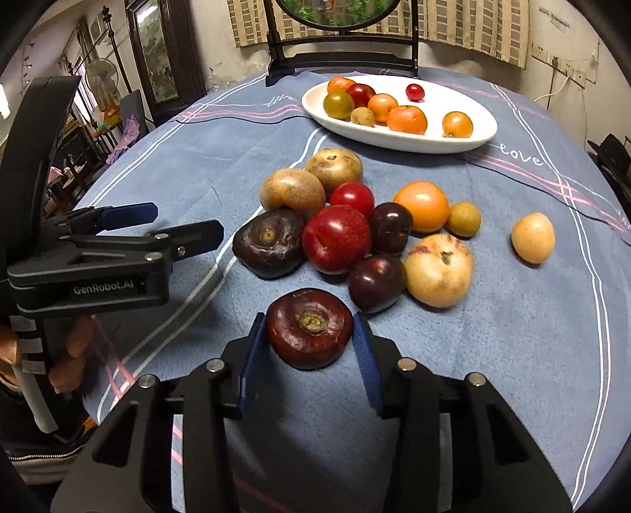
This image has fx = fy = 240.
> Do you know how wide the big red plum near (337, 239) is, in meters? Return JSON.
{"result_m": 0.038}
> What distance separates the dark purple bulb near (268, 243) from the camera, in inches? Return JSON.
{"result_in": 5.6}
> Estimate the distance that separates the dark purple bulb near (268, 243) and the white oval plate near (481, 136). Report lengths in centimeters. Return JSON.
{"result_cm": 22.7}
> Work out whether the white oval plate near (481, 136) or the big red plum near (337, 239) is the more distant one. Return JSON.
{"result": "white oval plate"}
